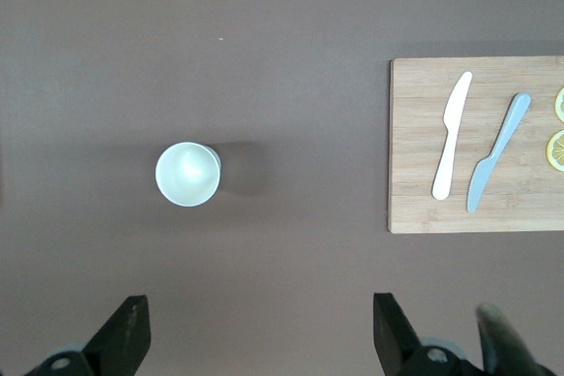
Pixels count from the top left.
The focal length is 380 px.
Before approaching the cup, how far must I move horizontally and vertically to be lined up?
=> 4.7 inches left and 0.4 inches up, roughly.
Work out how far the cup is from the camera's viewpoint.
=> Maybe 20.7 inches.
